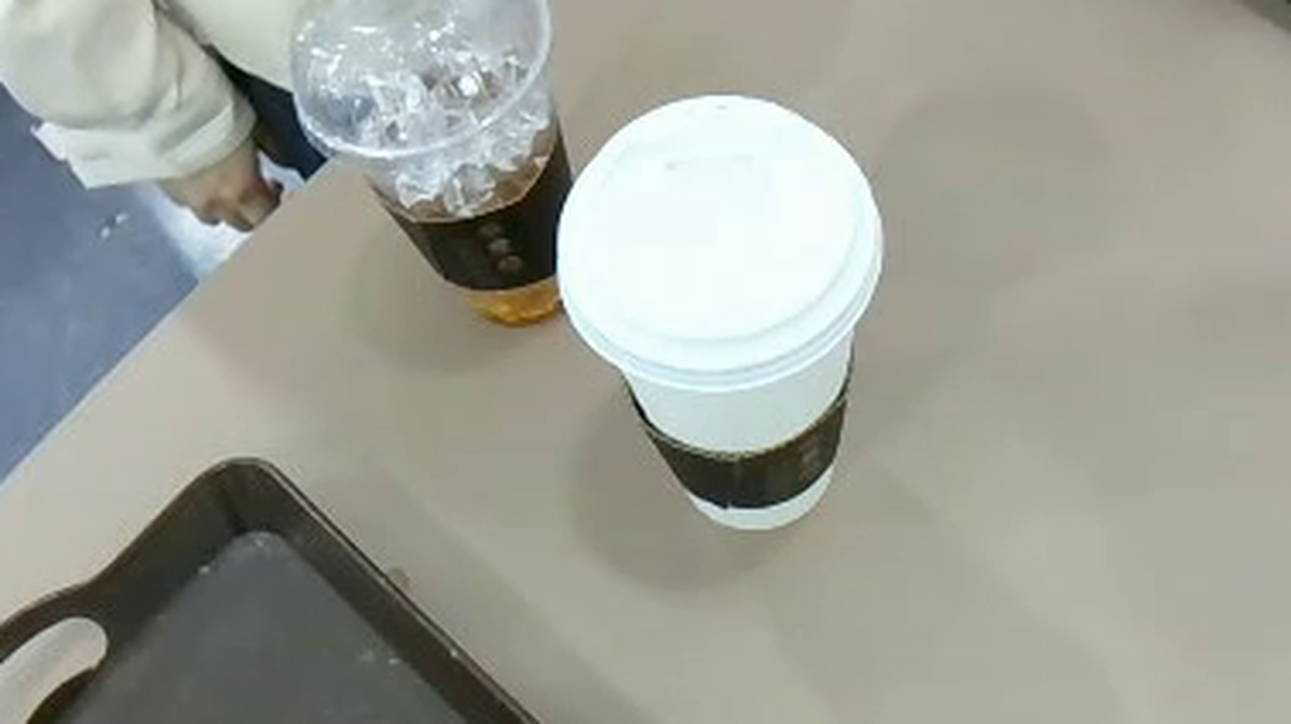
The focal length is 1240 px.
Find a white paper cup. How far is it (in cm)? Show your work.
Position in the image: (725, 216)
Endpoints: (562, 269), (851, 338)
Size in pixels = √((851 - 562)² + (338 - 269)²) = 297 px
Physical size ≈ 8.1 cm
Depth = focal length × physical size / size in pixels = 1240 × 8.1 / 297 = 33.8 cm
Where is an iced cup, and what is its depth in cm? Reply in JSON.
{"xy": [421, 56], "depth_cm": 38.0}
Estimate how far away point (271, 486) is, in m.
0.492
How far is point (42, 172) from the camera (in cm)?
183.6
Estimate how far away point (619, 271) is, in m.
0.330
